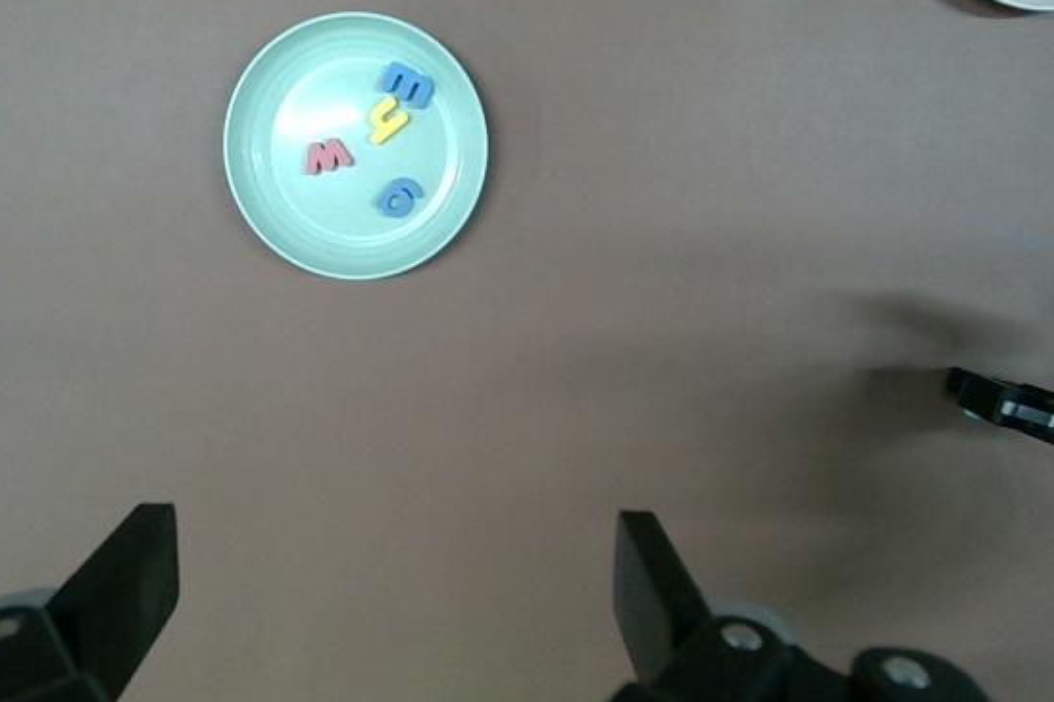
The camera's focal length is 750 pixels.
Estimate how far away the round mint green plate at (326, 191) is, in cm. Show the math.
True span ≈ 19.8 cm
Opposite edges: (355, 14), (355, 277)
Span in pixels = 277 - 14 = 263 px
Distance from the camera = focal length * true span / span in pixels = 750 * 19.8 / 263 = 56.5 cm
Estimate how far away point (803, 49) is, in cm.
57.3
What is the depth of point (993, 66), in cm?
57.4
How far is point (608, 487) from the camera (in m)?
0.624
